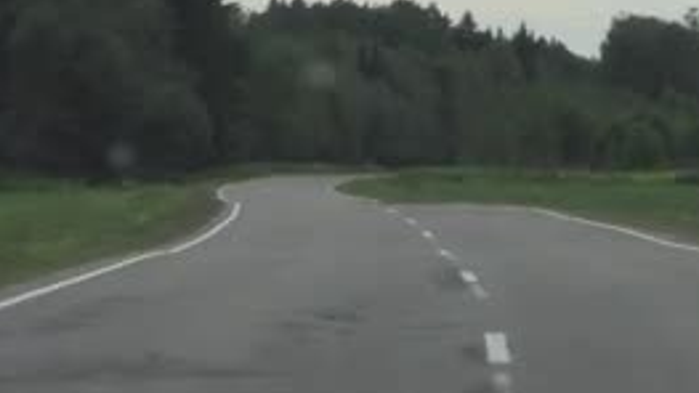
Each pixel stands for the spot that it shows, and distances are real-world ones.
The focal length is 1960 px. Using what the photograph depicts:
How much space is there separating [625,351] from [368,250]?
15280 mm

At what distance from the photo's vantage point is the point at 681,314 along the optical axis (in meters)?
17.7

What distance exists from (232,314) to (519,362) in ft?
14.9

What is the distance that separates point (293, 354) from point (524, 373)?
6.59 feet

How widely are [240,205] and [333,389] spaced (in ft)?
151

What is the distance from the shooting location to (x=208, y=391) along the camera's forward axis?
1233cm

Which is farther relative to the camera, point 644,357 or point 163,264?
point 163,264

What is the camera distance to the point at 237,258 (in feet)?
90.5

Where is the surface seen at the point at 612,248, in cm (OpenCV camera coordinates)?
(411, 81, 3068)

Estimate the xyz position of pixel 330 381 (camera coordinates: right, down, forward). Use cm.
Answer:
(-12, 121, 1287)

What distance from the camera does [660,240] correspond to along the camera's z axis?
112ft

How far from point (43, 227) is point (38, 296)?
1840 centimetres

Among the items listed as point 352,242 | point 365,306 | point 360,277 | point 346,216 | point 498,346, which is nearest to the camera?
point 498,346

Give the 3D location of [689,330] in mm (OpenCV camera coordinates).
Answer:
(2808, 1109, 16226)

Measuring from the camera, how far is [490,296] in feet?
65.7

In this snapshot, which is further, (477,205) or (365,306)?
(477,205)

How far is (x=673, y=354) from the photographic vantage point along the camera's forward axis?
14.4 meters

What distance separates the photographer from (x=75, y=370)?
13481 mm

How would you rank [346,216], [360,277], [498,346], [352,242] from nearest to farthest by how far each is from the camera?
[498,346], [360,277], [352,242], [346,216]

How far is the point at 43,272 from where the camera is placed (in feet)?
80.8

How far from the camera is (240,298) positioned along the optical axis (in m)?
19.7

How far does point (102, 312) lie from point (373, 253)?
36.3ft

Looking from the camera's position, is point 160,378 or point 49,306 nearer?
point 160,378
